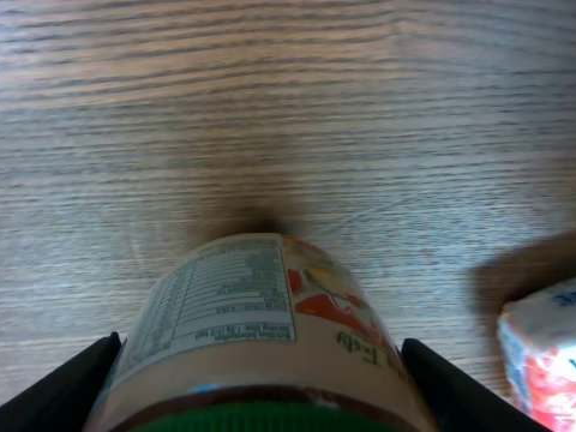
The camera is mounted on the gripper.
Compared with the green lid at (241, 415), is the smaller pale packet at (574, 328) further right or left in the photo? Return JSON. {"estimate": "right"}
Destination is the smaller pale packet at (574, 328). Moving the green lid at (241, 415) there: closer to the camera or farther from the camera? Return JSON. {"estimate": "farther"}
